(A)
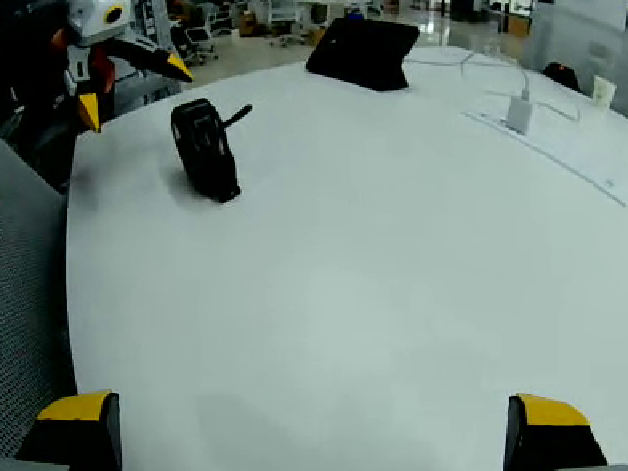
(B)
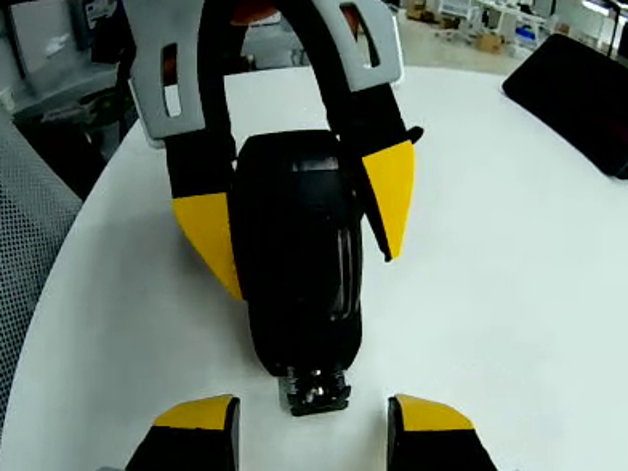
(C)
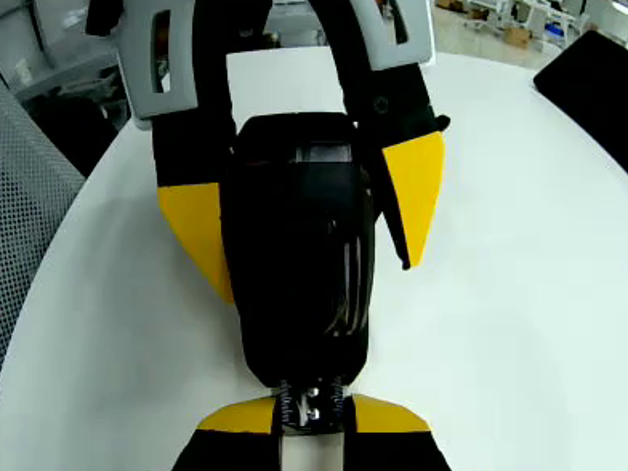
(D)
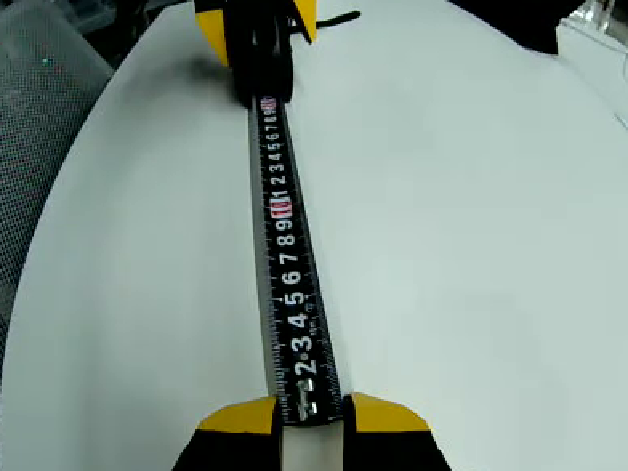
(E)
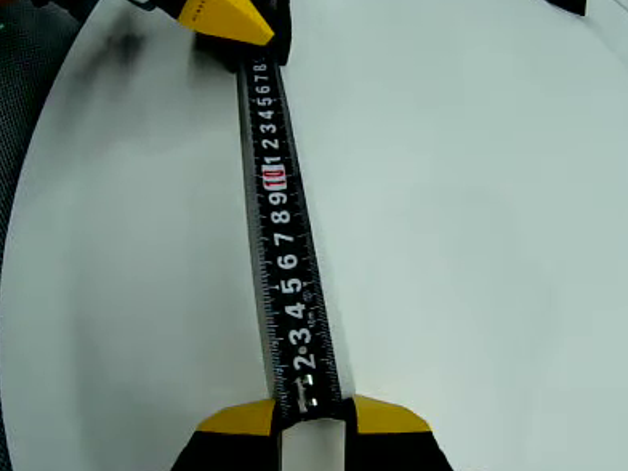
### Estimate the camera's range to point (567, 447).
~110 millimetres.

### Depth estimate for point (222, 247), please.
~148 millimetres.

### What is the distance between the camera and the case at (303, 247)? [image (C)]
~89 millimetres.

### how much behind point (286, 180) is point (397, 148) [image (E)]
~29 millimetres.

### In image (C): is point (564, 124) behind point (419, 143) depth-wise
Yes.

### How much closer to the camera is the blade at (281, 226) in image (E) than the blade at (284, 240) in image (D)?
32 millimetres.

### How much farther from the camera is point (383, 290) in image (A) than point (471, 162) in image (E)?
71 millimetres.

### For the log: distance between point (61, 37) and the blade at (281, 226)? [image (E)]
~327 millimetres.

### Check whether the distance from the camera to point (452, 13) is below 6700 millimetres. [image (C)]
Yes.

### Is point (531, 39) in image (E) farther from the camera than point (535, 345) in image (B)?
Yes.

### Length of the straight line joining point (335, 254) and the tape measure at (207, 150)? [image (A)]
~162 millimetres.

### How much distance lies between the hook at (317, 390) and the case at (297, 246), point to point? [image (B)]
~63 millimetres.

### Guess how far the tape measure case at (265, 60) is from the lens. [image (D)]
~215 millimetres.

